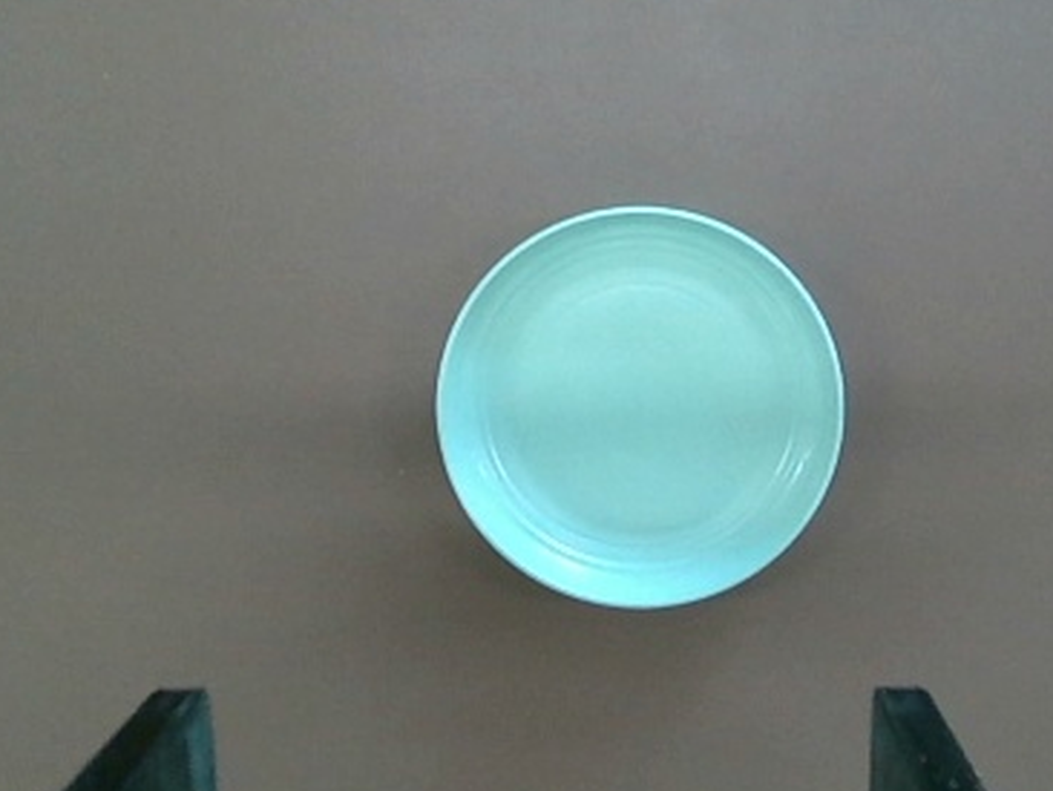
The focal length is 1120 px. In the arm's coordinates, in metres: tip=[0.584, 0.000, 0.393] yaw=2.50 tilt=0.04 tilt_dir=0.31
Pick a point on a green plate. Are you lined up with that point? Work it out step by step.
Green plate: at (643, 412)
Spot straight below the gripper: (614, 321)
Error right in the picture ≈ 0.014 m
Error up in the picture ≈ -0.047 m
Picture right, in the arm's axes = (cos(yaw), sin(yaw)) = (cos(2.50), sin(2.50)) = (-0.801, 0.598)
Picture up, in the arm's axes = (-sin(yaw), cos(yaw)) = (-0.598, -0.801)
Move = error right × picture right + error up × picture up = 0.014 × (-0.801, 0.598) + (-0.047) × (-0.598, -0.801) = (0.017, 0.046) m
Target = tip + move = (0.584, 0.000) + (0.017, 0.046) = (0.601, 0.046) m
Length of the move = √(0.017² + 0.046²) = 0.049 m
Lined up (within 0.02 m)? 0.049 ≥ 0.02, so no
